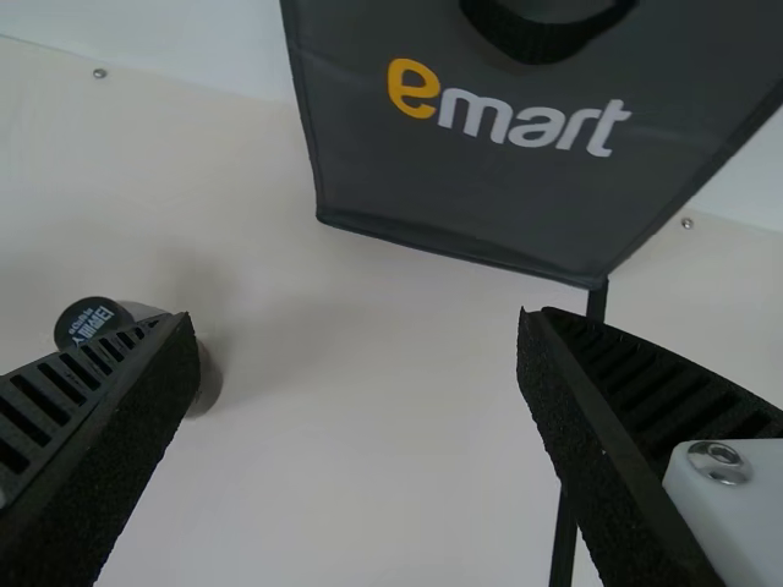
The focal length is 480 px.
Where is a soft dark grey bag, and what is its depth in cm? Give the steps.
Location: (458, 149)
Opposite edges: (308, 144), (740, 144)
Span in pixels = 740 - 308 = 432 px
True span ≈ 30.1 cm
Depth = focal length * true span / span in pixels = 480 * 30.1 / 432 = 33.4 cm
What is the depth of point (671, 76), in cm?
25.5
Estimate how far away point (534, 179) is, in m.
0.35
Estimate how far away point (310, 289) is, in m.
0.47
